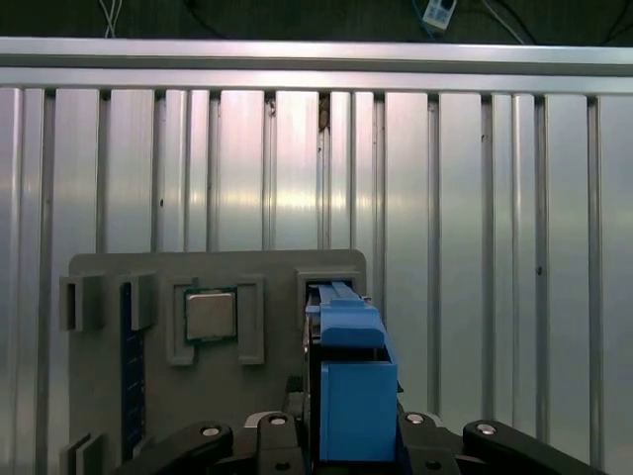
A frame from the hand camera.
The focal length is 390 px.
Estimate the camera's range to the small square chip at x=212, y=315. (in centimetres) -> The camera is 26.3 centimetres from the small square chip at x=212, y=315.
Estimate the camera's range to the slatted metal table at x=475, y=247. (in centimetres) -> The camera is 28.7 centimetres from the slatted metal table at x=475, y=247.
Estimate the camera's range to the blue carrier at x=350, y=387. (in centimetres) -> The camera is 11.0 centimetres from the blue carrier at x=350, y=387.
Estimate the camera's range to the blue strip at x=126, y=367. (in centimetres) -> The camera is 25.1 centimetres from the blue strip at x=126, y=367.
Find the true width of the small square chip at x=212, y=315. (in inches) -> About 1.2 inches, judging by the image.
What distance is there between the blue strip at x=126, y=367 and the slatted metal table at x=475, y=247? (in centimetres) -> I get 25.4 centimetres.
